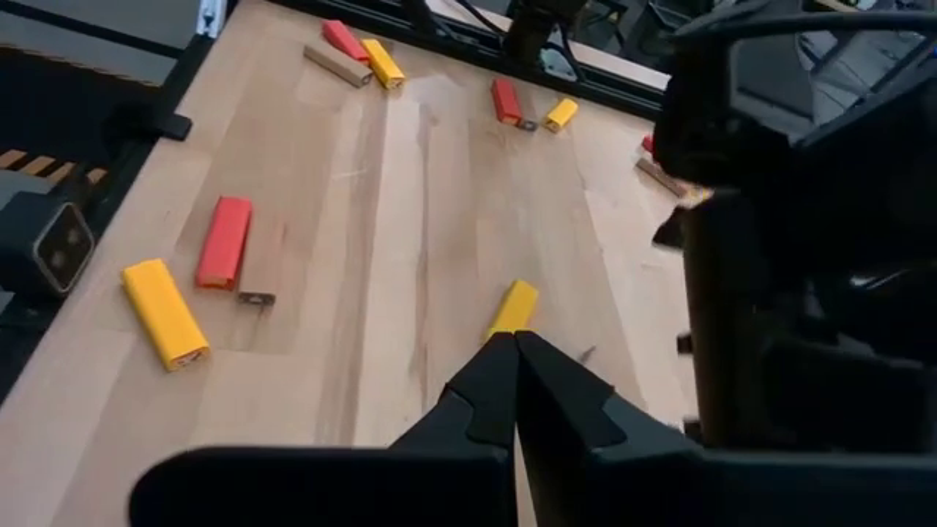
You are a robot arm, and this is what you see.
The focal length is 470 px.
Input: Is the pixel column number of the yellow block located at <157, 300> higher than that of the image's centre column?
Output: no
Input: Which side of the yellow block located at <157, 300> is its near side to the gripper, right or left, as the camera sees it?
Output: right
